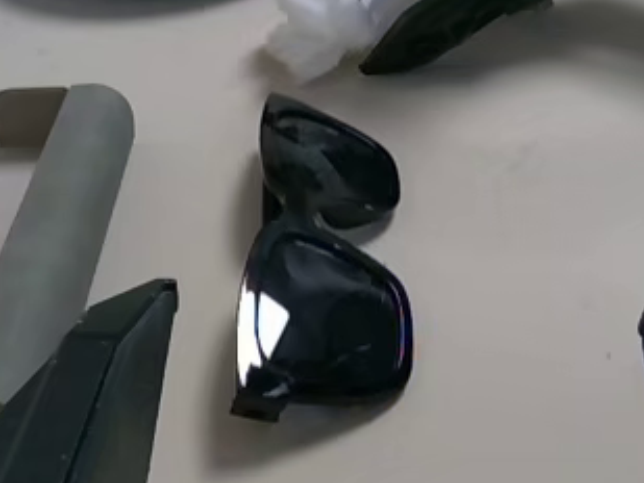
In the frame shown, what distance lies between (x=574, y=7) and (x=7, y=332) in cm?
31.8

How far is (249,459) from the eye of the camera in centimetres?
22.8

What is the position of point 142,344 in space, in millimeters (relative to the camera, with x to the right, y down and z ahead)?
(-24, 14, 109)

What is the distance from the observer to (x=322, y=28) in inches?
14.15

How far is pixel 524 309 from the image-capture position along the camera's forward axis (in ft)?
0.869

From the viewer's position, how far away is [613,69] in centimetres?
37.0

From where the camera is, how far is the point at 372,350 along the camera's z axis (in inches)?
9.45

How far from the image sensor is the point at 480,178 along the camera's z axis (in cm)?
31.7

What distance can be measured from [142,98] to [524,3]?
6.84 inches

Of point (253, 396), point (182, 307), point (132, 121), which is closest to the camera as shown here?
point (253, 396)

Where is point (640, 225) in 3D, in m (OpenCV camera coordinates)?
(0.114, -0.005, 0.291)

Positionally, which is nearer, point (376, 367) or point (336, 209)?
point (376, 367)

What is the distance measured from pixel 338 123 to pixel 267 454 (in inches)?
5.65

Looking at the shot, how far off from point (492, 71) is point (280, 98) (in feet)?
0.357

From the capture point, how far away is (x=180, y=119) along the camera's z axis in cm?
35.7

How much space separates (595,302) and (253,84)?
0.608ft

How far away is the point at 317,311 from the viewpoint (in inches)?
9.55

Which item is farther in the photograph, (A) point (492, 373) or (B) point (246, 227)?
(B) point (246, 227)

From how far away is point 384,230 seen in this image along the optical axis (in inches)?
11.69

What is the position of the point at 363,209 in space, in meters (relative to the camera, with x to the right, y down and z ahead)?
(0.015, -0.011, 0.290)

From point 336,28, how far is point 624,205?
0.145 meters

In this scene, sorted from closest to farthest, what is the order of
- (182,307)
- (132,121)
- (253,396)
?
1. (253,396)
2. (182,307)
3. (132,121)
